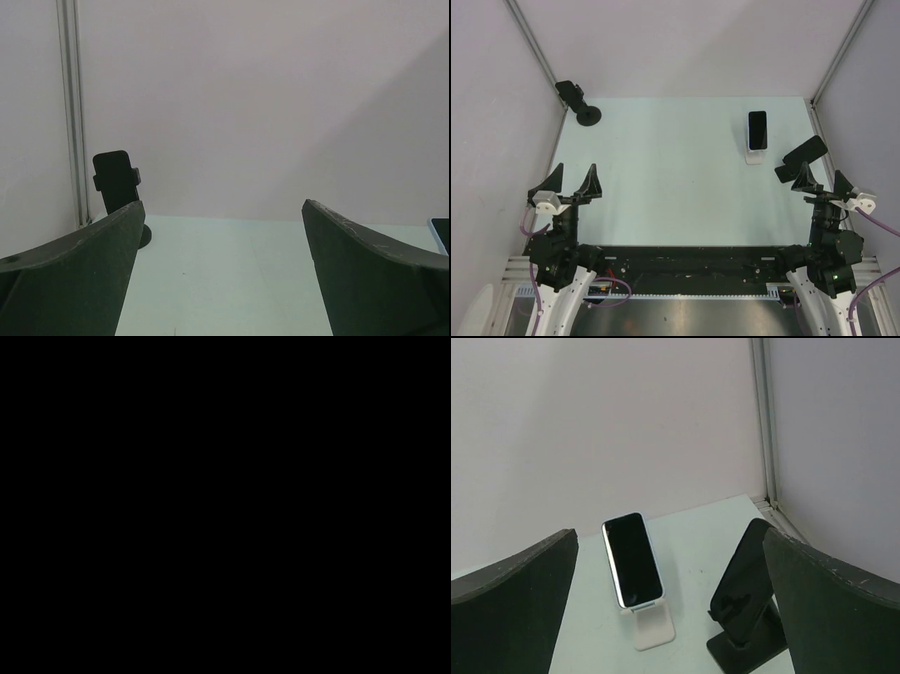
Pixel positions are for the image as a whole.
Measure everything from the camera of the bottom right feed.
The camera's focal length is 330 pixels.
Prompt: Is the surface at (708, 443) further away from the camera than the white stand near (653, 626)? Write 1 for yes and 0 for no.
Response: 1

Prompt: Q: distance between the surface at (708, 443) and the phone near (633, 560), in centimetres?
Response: about 36.7 cm

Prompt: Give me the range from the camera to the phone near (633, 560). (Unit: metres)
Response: about 0.505 m

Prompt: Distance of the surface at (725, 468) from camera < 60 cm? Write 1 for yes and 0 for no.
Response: 0

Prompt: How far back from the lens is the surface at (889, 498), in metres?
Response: about 0.422 m

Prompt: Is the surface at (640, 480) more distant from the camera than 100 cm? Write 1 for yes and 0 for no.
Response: 0

